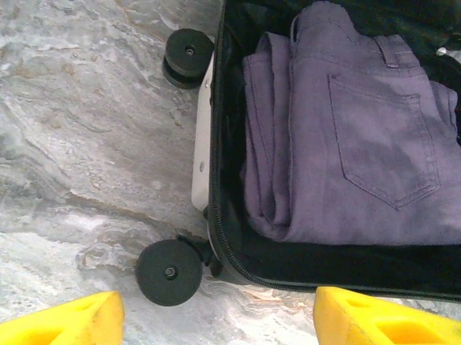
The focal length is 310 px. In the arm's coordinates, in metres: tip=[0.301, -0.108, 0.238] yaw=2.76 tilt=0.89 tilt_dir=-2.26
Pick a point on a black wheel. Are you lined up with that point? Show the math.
Black wheel: at (169, 272)
Spot straight below the gripper: (134, 312)
Error right in the picture ~ 0.023 m
Error up in the picture ~ 0.033 m
Picture right, in the arm's axes = (cos(yaw), sin(yaw)) = (cos(2.76), sin(2.76)) = (-0.928, 0.372)
Picture up, in the arm's axes = (-sin(yaw), cos(yaw)) = (-0.372, -0.928)
Move = error right * picture right + error up * picture up = 0.023 * (-0.928, 0.372) + 0.033 * (-0.372, -0.928) = (-0.034, -0.022) m
Goal = tip + move = (0.301, -0.108) + (-0.034, -0.022) = (0.267, -0.130) m
Distance to move = sqrt((-0.034)**2 + (-0.022)**2) = 0.040 m
Lined up (within 0.02 m)? 0.040 >= 0.02, so no
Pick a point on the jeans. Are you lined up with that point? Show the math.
Jeans: at (366, 134)
Spot straight below the gripper: (134, 312)
Error right in the picture ~ 0.208 m
Error up in the picture ~ 0.172 m
Picture right, in the arm's axes = (cos(yaw), sin(yaw)) = (cos(2.76), sin(2.76)) = (-0.928, 0.372)
Picture up, in the arm's axes = (-sin(yaw), cos(yaw)) = (-0.372, -0.928)
Move = error right * picture right + error up * picture up = 0.208 * (-0.928, 0.372) + 0.172 * (-0.372, -0.928) = (-0.257, -0.082) m
Goal = tip + move = (0.301, -0.108) + (-0.257, -0.082) = (0.044, -0.190) m
Distance to move = sqrt((-0.257)**2 + (-0.082)**2) = 0.270 m
Lined up (within 0.02 m)? 0.270 >= 0.02, so no
